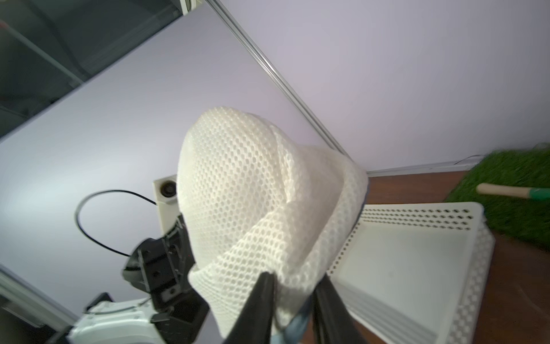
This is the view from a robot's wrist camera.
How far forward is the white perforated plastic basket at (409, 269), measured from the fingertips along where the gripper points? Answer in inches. Roughly 8.9 inches
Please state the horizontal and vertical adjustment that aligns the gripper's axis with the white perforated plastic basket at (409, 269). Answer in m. Right: 0.270 meters, then down: 0.272 meters
